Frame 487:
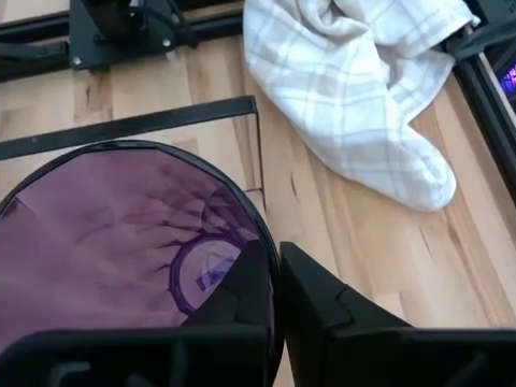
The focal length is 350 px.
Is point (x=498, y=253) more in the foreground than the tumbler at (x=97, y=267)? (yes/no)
No
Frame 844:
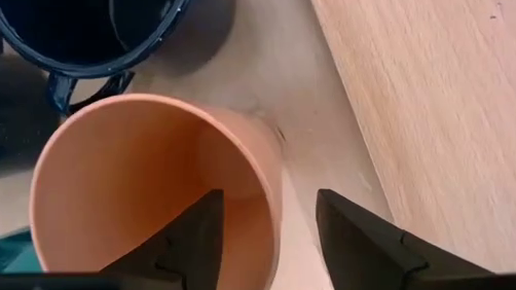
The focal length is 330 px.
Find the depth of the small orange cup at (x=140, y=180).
From the lens, the small orange cup at (x=140, y=180) is about 14.1 centimetres away.
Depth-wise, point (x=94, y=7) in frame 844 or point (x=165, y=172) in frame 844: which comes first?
Comparing how far point (x=94, y=7) in frame 844 and point (x=165, y=172) in frame 844 are from the camera, the nearer is point (x=165, y=172) in frame 844.
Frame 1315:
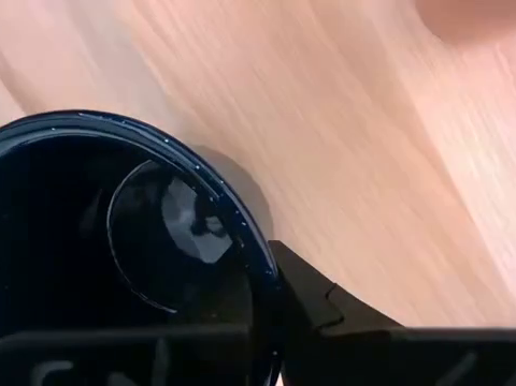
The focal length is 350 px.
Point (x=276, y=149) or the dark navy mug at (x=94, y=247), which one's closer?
Of the dark navy mug at (x=94, y=247) and point (x=276, y=149), the lower depth value goes to the dark navy mug at (x=94, y=247).
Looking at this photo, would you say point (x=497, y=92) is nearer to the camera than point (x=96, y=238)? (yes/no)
No
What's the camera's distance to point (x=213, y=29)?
The camera sees point (x=213, y=29) at a depth of 18.0 centimetres.
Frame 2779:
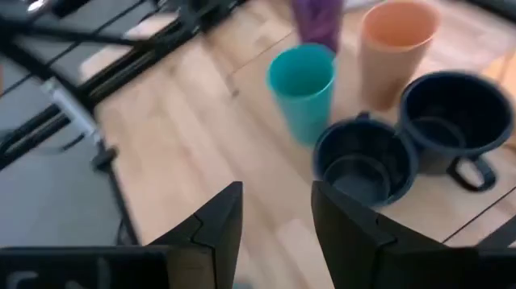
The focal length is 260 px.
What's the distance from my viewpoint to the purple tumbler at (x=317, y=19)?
Along the camera's viewing axis, the purple tumbler at (x=317, y=19) is 36.2 centimetres out.
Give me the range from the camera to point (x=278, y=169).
Looking through the camera, point (x=278, y=169) is about 43.2 centimetres away.
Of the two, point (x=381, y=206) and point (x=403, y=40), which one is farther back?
For point (x=381, y=206) versus point (x=403, y=40), the deeper object is point (x=403, y=40).
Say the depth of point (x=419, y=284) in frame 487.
The camera sees point (x=419, y=284) in frame 487 at a depth of 31.7 centimetres.
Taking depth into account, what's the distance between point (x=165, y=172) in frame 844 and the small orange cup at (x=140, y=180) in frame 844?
Taking depth into account, point (x=165, y=172) in frame 844 and the small orange cup at (x=140, y=180) in frame 844 are 2.1 centimetres apart.
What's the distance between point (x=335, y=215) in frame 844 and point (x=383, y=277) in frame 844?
The vector from point (x=335, y=215) in frame 844 to point (x=383, y=277) in frame 844 has a length of 2.4 centimetres.
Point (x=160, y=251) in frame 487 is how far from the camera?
The z-distance from the camera to point (x=160, y=251) in frame 487 is 13.3 centimetres.
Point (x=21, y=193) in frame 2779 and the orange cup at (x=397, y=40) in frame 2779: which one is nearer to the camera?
Weighing point (x=21, y=193) in frame 2779 against the orange cup at (x=397, y=40) in frame 2779 for camera distance, the nearer is the orange cup at (x=397, y=40) in frame 2779.
